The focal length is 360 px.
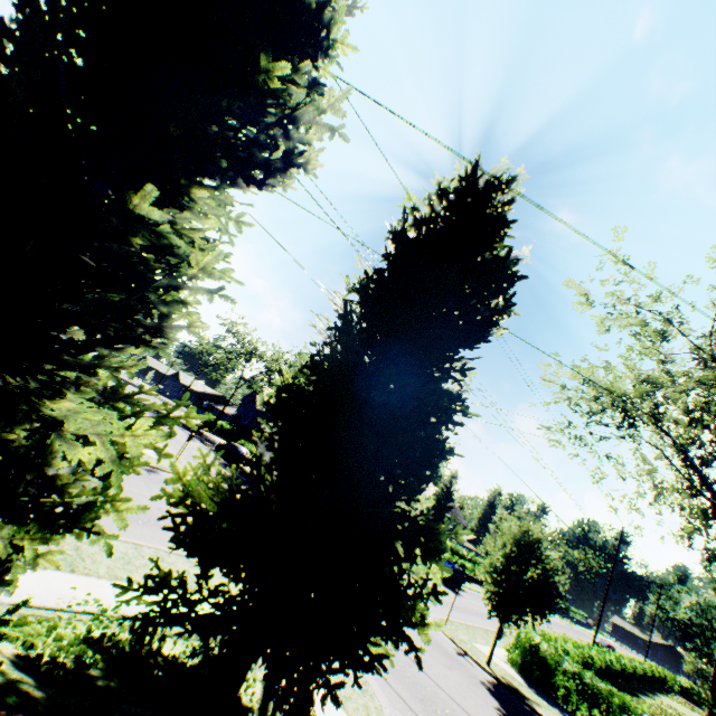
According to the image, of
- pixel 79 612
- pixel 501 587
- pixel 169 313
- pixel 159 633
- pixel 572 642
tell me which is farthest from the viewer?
pixel 572 642

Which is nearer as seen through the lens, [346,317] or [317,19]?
[317,19]

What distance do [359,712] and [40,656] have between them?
613 centimetres

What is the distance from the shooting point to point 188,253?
14.8 feet

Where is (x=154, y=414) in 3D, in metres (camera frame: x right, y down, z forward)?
(-21.93, 6.10, 38.66)

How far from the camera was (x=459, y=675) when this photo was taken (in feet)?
41.5

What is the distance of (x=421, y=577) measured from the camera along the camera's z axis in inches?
262

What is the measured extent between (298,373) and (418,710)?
8902 mm

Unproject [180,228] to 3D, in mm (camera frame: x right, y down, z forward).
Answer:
(-2082, -1517, 4203)

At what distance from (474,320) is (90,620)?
8.63 metres

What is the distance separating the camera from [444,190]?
7.94 m

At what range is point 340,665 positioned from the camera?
4430 mm

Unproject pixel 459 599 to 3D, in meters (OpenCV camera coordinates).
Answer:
(8.00, 19.06, 28.30)

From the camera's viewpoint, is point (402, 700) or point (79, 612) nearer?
point (79, 612)

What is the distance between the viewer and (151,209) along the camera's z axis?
324 cm

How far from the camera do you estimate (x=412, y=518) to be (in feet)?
19.8

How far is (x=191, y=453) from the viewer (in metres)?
27.2

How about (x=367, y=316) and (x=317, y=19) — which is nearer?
(x=317, y=19)

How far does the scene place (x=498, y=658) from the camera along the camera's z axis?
17141 mm

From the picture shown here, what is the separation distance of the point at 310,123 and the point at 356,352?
3859 mm

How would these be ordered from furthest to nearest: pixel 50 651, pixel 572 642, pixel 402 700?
pixel 572 642 > pixel 402 700 > pixel 50 651

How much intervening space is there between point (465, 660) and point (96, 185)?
1930 cm

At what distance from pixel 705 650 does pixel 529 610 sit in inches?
2880
